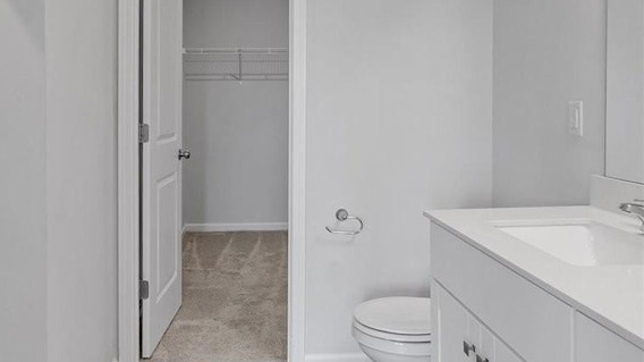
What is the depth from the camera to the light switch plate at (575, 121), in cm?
220.9
